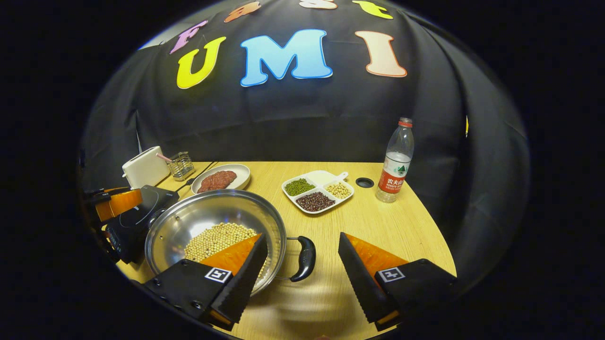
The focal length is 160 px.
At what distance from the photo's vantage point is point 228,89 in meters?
0.48

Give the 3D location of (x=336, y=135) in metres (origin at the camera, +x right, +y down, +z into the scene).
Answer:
(0.123, -0.166, 0.549)

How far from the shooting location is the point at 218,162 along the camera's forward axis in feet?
2.07

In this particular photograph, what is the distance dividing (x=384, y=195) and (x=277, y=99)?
1.676ft

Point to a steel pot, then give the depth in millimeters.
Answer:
(199, 222), 262 millimeters

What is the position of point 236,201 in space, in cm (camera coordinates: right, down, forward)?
(-14.2, 6.6, 29.3)

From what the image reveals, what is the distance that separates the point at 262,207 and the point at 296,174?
264 mm

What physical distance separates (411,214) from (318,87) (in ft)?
1.77

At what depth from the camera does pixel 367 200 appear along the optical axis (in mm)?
363

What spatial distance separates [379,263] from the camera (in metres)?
0.08

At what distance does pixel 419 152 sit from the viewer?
48.8 centimetres

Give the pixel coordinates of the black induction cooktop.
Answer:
(134, 220)

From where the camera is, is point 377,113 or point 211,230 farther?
point 377,113

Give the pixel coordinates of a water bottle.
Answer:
(394, 161)

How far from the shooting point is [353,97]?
0.46 m

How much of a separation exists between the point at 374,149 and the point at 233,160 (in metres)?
0.63

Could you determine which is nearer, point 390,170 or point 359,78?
point 390,170

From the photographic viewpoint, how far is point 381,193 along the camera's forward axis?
1.132 feet

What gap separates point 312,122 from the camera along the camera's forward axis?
53.5 centimetres

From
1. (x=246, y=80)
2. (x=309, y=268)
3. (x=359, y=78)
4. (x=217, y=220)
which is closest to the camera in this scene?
(x=309, y=268)
